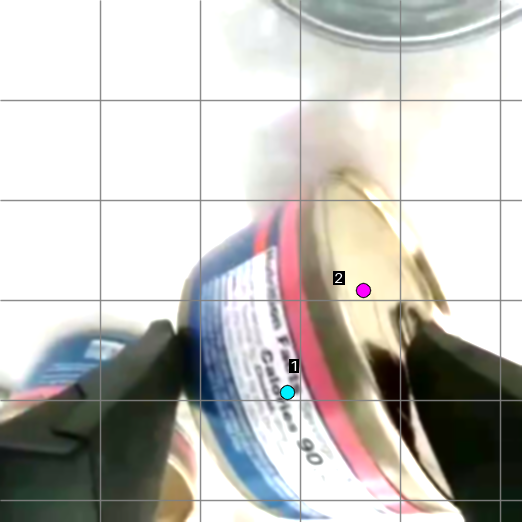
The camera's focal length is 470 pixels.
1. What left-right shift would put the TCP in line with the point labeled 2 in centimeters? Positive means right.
+1.4
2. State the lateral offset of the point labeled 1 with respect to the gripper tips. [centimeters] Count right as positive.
-0.3
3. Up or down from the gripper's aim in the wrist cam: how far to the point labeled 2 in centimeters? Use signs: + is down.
-1.6
